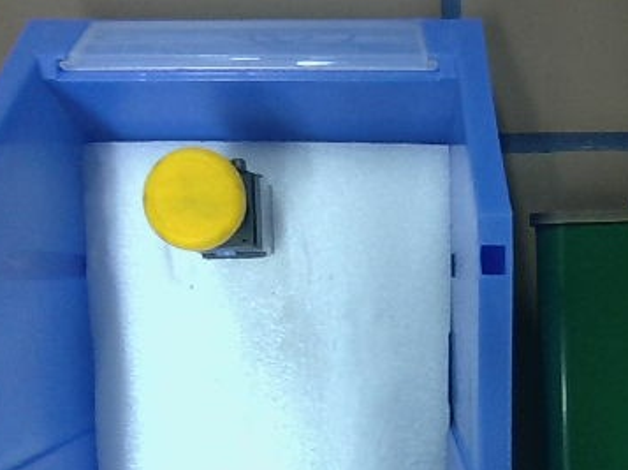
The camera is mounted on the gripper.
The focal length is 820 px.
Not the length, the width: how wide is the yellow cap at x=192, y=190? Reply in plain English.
Roughly 3.7 cm.
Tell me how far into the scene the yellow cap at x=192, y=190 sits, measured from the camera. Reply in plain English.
Somewhere near 30.0 cm.
